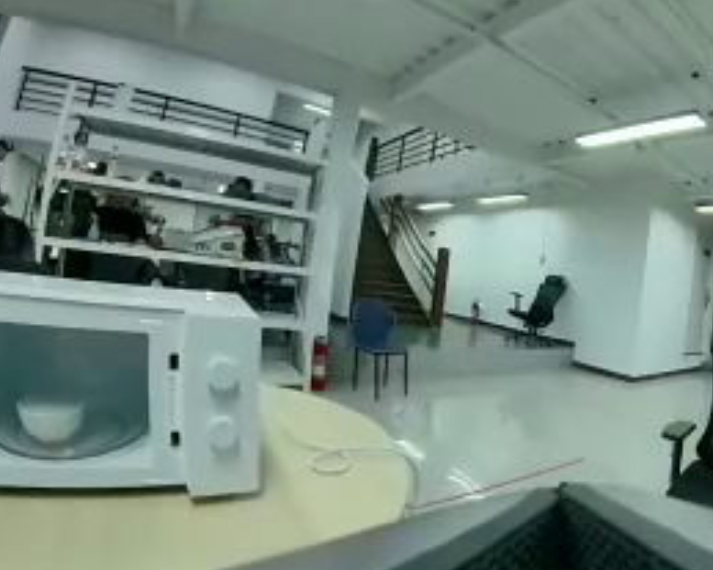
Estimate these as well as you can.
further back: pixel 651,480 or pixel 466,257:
Pixel 466,257.
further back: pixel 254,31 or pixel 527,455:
Pixel 254,31.
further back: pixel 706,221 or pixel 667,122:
Pixel 706,221.
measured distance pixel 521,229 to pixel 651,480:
422 centimeters.
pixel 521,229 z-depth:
564 centimeters.
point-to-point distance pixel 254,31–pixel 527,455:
396 centimeters.
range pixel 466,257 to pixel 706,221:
362 centimeters.
